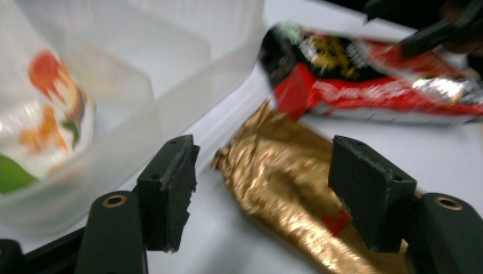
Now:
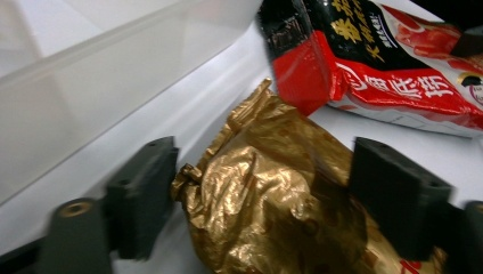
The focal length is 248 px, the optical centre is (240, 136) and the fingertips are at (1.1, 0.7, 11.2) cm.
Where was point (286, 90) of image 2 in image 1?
[283, 106]
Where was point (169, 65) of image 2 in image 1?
[205, 99]
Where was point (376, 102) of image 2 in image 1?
[345, 105]
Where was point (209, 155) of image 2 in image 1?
[232, 142]
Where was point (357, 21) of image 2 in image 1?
[335, 51]
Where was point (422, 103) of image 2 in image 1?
[386, 101]
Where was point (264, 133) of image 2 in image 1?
[265, 129]
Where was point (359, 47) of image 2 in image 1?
[337, 69]
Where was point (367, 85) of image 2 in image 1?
[342, 94]
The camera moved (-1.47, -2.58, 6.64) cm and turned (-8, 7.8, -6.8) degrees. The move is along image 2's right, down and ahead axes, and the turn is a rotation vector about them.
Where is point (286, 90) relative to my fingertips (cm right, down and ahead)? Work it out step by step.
Same point in image 1: (283, 106)
Lens distortion: small
With the camera's turn undone = (283, 106) rotated by (8, -7.8, 6.8) degrees = (255, 74)
Parallax in x = 255 - 286 = -31 px
Pixels from centre = 255 - 240 = 15 px
Depth = (focal length * move right - pixels from centre * move ahead) / parallax = (248 * (-1.47) - 15 * 6.64) / (-31) = (-364.56 - 99.6) / (-31) = -464.16 / (-31) = 15.0 cm
Right of the camera = (x - centre x) * depth / focal length = (286 - 240) * 15.0 / 248 = 2.8 cm
Down from the camera = (y - centre y) * depth / focal length = (90 - 136) * 15.0 / 248 = -2.8 cm
Offset = (right, down, depth) - fingertips = (2.8, -2.8, 15.0) - (1.1, 0.7, 11.2) = (1.7, -3.5, 3.8) cm
Between the fingers? no
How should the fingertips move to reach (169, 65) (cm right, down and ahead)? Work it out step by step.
Same point in image 1: (205, 99)
Lens distortion: small
With the camera's turn undone = (205, 99) rotated by (8, -7.8, 6.8) degrees = (175, 55)
Parallax in y = 55 - 65 = -10 px
Pixels from centre = 55 - 136 = -81 px
Depth = (focal length * move down - pixels from centre * move ahead) / parallax = (248 * (-2.58) - (-81) * 6.64) / (-10) = (-639.84 - (-537.84)) / (-10) = -102 / (-10) = 10.2 cm
Right of the camera = (x - centre x) * depth / focal length = (169 - 240) * 10.2 / 248 = -2.9 cm
Down from the camera = (y - centre y) * depth / focal length = (65 - 136) * 10.2 / 248 = -2.9 cm
Offset = (right, down, depth) - fingertips = (-2.9, -2.9, 10.2) - (1.1, 0.7, 11.2) = (-4.0, -3.6, -1.0) cm
Between the fingers? no
